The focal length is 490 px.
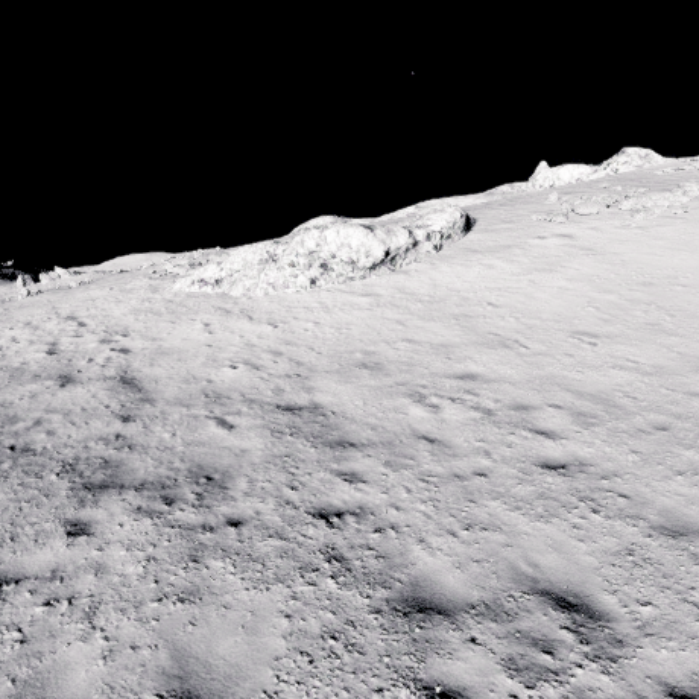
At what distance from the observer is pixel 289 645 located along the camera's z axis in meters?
5.44

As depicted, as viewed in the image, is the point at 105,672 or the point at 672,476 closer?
the point at 105,672

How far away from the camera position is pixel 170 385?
45.1 ft

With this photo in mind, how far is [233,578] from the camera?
6465 mm

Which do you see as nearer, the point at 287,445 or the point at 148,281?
the point at 287,445

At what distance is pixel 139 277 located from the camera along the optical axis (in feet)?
103

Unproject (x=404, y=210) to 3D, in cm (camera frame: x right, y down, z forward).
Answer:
(420, -1032, 3547)

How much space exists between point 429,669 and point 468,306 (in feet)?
45.2

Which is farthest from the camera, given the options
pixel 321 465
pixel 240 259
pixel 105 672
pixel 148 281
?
pixel 148 281

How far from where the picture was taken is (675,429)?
9236 millimetres

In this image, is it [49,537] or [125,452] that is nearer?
[49,537]

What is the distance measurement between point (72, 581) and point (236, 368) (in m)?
8.15

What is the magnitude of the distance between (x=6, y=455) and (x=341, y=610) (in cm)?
795

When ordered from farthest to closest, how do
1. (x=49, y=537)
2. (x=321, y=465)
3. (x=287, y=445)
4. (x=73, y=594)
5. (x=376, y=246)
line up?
(x=376, y=246) > (x=287, y=445) > (x=321, y=465) > (x=49, y=537) > (x=73, y=594)

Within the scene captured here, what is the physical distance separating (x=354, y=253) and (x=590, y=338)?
35.8ft

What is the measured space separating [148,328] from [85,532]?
13421 mm

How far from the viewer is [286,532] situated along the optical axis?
7.27 meters

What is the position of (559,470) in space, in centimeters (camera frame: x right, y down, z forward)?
(377, 215, 840)

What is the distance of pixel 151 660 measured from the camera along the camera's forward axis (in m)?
5.42

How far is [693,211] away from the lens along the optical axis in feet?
72.4

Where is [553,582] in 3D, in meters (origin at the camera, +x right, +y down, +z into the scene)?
(2.62, 2.97, 6.05)

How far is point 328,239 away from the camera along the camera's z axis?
21.3 meters

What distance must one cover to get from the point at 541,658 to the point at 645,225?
22517 mm
